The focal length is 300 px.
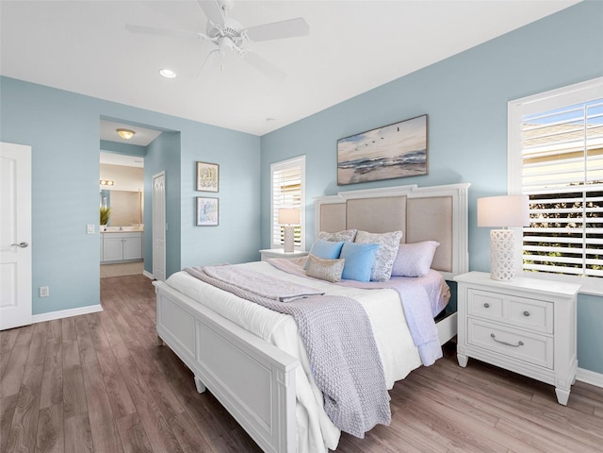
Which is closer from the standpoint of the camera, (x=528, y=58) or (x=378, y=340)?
(x=378, y=340)

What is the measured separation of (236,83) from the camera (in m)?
3.43

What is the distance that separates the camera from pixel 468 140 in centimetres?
282

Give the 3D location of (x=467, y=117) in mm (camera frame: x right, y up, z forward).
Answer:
(1583, 1036, 2816)

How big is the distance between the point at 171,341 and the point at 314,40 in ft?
9.58

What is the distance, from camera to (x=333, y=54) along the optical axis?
2830 millimetres

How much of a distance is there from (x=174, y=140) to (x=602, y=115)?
16.7 feet

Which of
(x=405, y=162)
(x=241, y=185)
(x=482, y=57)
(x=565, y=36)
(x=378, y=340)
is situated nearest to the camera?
(x=378, y=340)

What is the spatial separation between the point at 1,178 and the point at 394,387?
4.43 m

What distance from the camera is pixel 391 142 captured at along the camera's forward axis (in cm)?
341

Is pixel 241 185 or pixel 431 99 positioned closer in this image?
pixel 431 99

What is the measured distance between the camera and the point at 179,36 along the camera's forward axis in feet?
6.72

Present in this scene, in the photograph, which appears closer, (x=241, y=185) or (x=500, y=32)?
(x=500, y=32)

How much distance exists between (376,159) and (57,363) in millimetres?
3735

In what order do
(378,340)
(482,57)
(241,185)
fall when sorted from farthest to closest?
(241,185) > (482,57) > (378,340)

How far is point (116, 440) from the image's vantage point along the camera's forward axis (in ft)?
5.45

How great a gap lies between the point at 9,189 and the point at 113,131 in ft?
8.24

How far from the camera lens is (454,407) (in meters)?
1.93

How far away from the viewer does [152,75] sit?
10.7 ft

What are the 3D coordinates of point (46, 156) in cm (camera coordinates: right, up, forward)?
(-310, 85, 360)

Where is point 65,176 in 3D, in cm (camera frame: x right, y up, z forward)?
(-299, 64, 374)

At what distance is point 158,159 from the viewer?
567 centimetres

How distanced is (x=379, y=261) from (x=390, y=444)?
4.39 feet
